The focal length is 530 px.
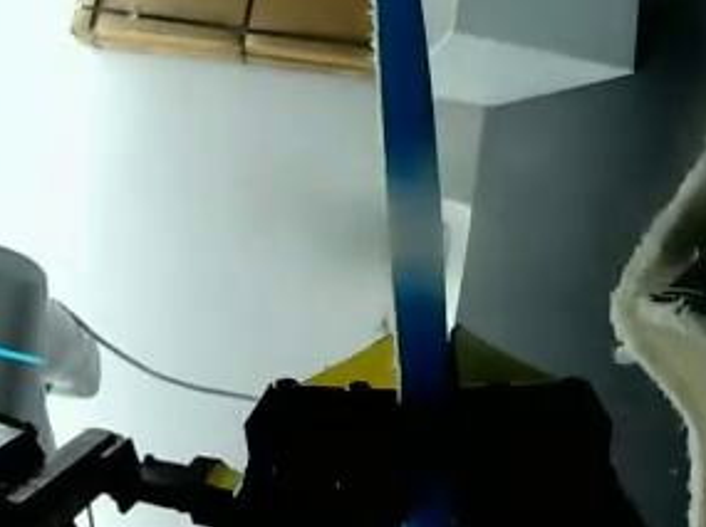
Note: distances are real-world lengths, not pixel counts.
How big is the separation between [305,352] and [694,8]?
59.94 inches

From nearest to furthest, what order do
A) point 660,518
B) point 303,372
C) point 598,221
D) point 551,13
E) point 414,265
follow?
point 414,265
point 660,518
point 551,13
point 598,221
point 303,372

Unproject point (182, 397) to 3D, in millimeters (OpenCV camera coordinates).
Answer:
(-585, 474, 1691)

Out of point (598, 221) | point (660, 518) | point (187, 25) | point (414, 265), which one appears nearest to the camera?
point (414, 265)

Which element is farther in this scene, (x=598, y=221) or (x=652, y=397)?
(x=598, y=221)

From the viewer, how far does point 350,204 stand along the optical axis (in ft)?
5.128

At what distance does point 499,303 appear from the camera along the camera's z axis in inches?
23.15

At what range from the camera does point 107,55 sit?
147.8 cm

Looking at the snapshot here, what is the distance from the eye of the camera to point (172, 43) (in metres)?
1.388

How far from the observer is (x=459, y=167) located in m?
1.514

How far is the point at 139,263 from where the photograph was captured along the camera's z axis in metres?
1.604

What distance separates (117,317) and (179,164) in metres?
0.563

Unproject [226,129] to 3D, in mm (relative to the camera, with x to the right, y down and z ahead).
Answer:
(-391, -390, 1523)

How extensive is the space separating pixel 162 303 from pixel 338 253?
0.601m

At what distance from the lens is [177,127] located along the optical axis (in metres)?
1.522

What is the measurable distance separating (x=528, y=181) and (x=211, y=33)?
1182 mm

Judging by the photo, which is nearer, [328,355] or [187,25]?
[187,25]

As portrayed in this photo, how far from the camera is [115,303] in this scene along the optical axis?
162.8 centimetres

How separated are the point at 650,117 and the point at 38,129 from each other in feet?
5.926

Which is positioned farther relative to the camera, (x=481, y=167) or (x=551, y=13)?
(x=481, y=167)

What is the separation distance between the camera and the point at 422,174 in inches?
3.58

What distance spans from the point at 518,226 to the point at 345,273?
108.4 centimetres

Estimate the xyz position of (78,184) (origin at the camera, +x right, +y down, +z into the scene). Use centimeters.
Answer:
(-92.0, -21.1, 155.7)
